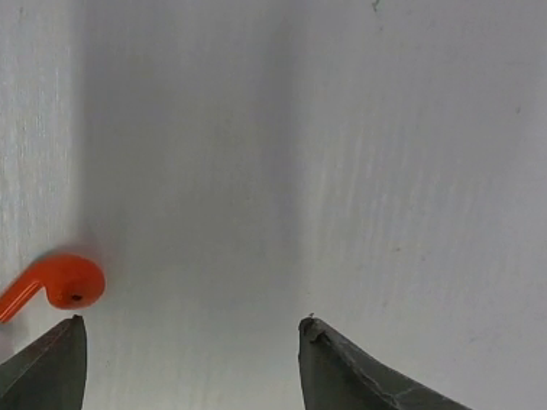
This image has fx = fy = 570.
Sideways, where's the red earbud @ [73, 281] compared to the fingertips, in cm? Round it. left by 3 cm
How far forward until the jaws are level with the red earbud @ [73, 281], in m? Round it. 0.01 m
